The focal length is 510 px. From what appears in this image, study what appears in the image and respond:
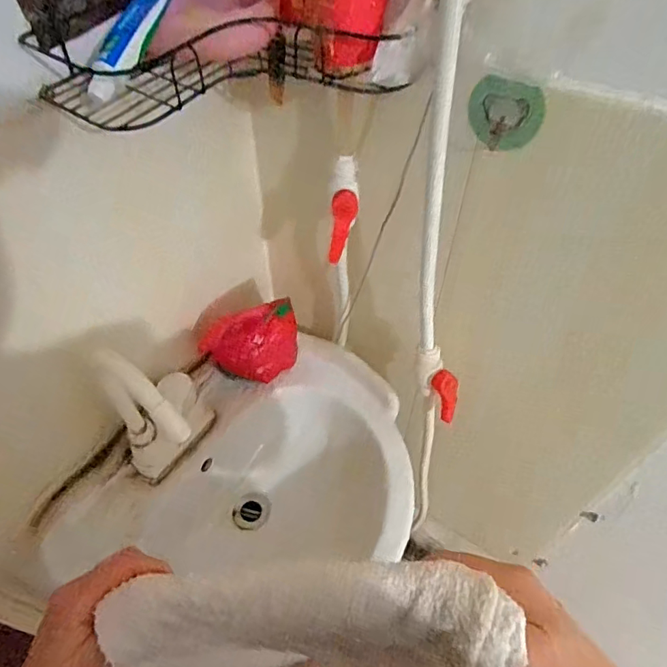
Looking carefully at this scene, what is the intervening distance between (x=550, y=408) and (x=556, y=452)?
0.256 ft

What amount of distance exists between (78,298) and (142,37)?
29.1 cm

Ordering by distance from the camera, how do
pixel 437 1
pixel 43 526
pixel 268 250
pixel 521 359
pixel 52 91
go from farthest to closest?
1. pixel 521 359
2. pixel 268 250
3. pixel 43 526
4. pixel 52 91
5. pixel 437 1

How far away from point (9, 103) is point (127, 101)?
0.09m

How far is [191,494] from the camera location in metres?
0.74

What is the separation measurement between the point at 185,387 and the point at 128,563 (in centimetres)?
34.4

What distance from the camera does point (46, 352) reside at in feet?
1.84

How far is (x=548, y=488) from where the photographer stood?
91.7 cm

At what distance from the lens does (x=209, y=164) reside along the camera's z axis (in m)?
0.65

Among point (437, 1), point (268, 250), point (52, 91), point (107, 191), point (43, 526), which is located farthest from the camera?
point (268, 250)

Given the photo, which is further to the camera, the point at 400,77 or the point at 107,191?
the point at 107,191

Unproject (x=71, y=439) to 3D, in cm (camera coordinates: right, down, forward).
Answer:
(-34.1, 13.7, 62.5)

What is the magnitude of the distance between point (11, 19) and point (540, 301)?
765 mm

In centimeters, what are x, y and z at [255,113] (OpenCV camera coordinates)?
(-10.1, -27.4, 65.4)

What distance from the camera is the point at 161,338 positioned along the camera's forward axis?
0.73 m

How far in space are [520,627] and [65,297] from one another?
1.748ft

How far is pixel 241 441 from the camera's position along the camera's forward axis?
2.620ft

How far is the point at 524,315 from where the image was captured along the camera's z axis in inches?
34.93

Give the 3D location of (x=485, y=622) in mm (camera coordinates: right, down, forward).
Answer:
(79, 153, 264)

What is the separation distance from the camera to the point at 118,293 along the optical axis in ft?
2.06

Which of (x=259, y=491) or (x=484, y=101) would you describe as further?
(x=259, y=491)

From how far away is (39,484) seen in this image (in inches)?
24.11

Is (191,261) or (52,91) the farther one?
(191,261)
